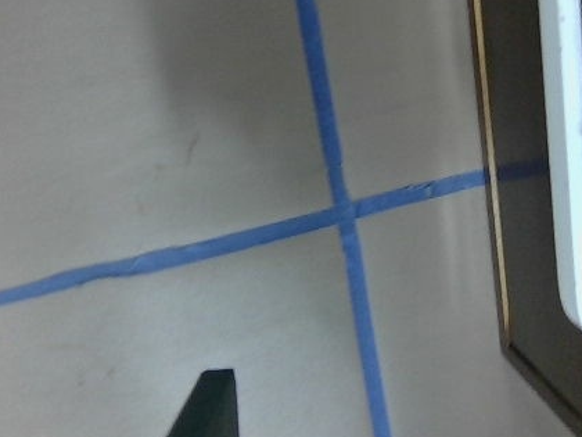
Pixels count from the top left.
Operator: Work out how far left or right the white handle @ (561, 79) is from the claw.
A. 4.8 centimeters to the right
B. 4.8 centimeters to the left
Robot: A
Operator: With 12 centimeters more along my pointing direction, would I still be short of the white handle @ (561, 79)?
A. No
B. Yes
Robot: A
